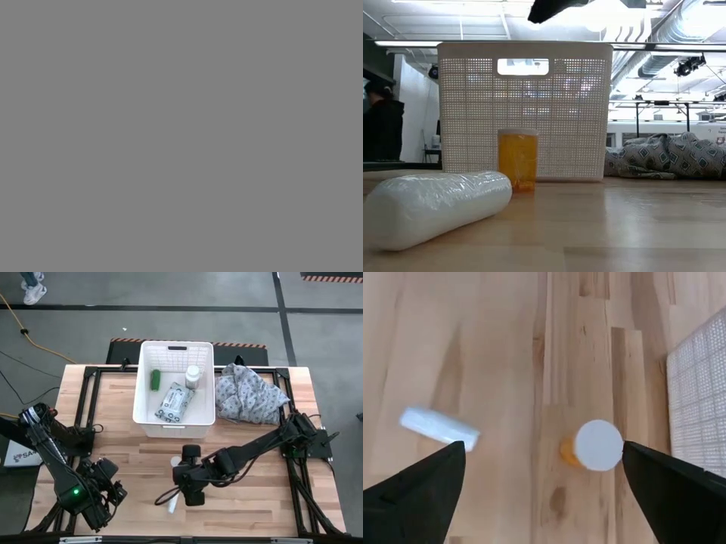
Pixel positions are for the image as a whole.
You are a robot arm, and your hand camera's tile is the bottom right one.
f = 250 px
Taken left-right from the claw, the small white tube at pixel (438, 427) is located 3.8 inches left.
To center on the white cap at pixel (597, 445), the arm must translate right.
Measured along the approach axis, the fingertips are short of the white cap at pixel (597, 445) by 3.7 inches.
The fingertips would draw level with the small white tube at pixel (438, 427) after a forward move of 5.0 inches.
